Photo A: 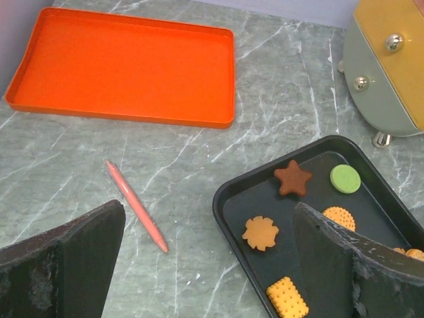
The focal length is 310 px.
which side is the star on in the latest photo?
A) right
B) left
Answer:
A
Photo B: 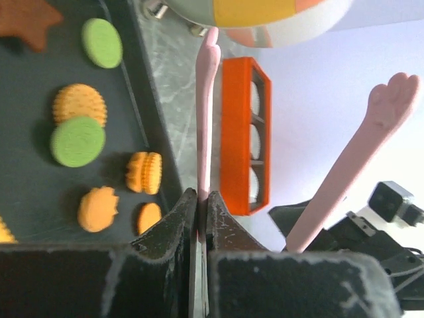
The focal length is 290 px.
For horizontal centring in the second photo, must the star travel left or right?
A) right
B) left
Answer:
A
